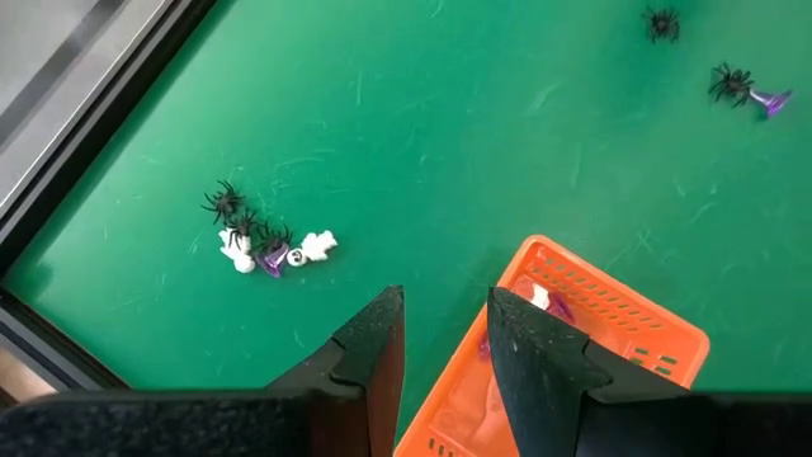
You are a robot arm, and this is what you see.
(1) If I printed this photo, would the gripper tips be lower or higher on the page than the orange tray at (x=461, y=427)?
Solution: higher
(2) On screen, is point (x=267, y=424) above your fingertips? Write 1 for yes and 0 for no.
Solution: 0
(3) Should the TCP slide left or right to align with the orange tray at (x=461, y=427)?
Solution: right
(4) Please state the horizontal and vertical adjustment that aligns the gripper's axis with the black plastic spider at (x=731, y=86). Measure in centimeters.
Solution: 23 cm to the right / 5 cm up
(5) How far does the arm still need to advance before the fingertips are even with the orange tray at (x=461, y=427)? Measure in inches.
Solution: 4 in
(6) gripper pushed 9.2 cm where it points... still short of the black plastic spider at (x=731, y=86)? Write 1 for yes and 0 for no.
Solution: 1
